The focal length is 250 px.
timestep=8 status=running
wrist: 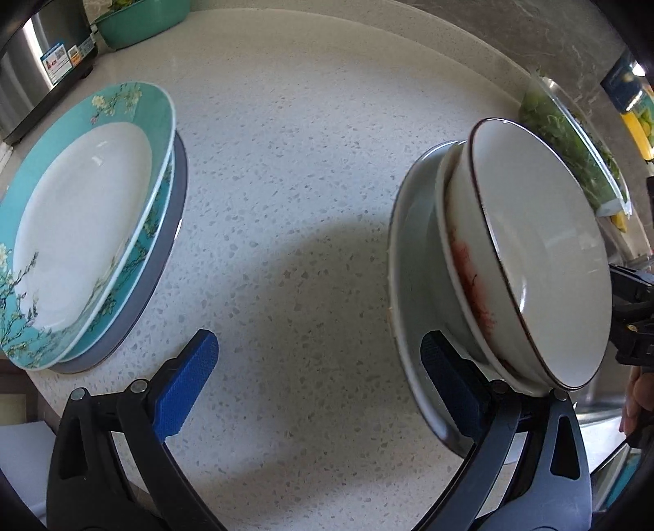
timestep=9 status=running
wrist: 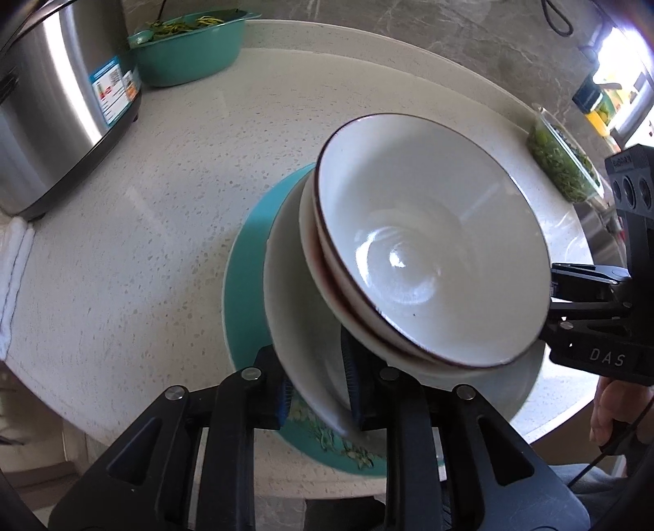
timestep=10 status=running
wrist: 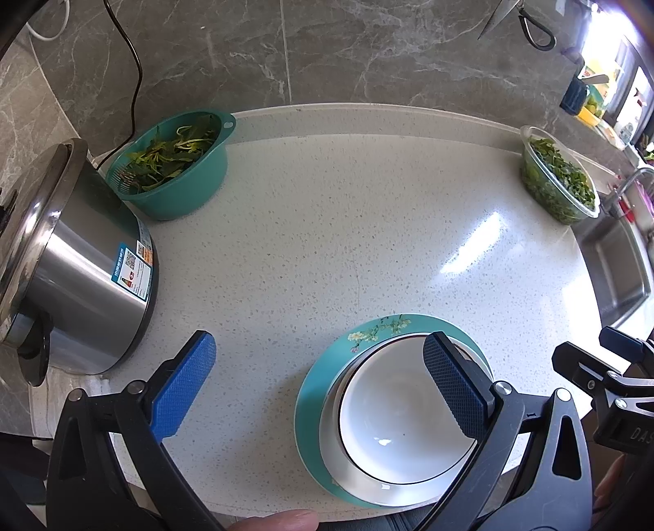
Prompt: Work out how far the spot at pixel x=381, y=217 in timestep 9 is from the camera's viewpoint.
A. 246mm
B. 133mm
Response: B.

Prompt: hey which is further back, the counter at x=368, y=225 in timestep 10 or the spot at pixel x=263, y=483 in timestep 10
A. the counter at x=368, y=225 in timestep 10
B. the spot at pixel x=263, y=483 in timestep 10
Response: A.

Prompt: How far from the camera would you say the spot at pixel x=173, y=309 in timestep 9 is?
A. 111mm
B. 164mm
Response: B.

